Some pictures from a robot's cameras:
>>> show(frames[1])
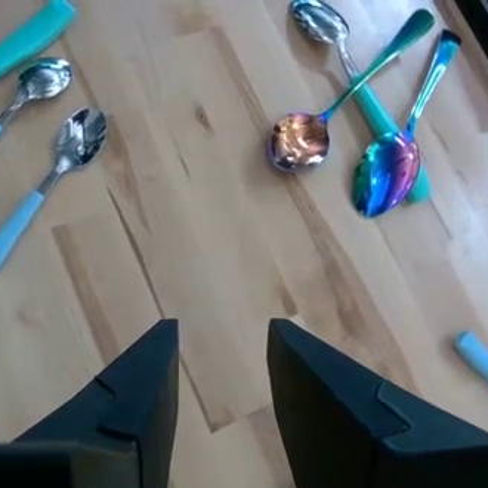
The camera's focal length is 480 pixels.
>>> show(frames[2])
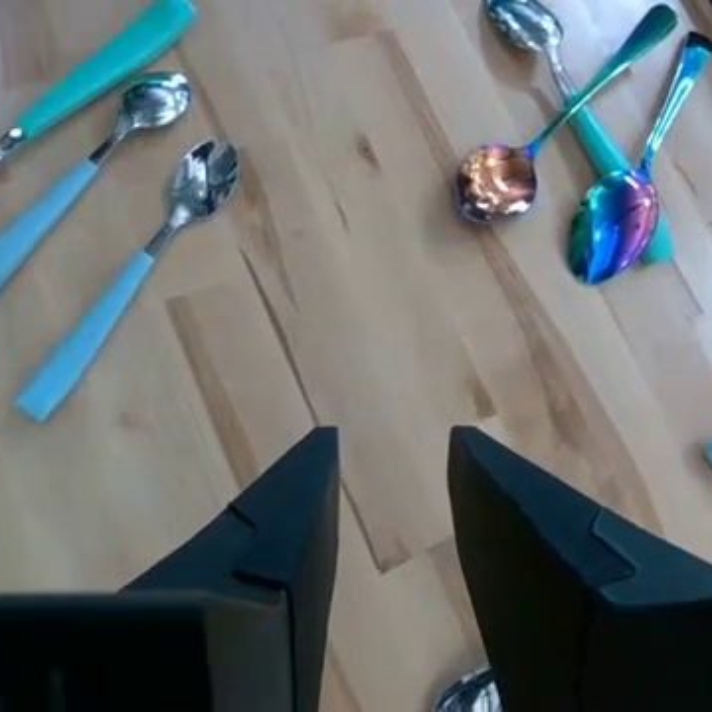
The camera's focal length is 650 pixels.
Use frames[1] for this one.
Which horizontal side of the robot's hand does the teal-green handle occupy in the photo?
left
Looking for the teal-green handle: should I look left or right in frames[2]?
left
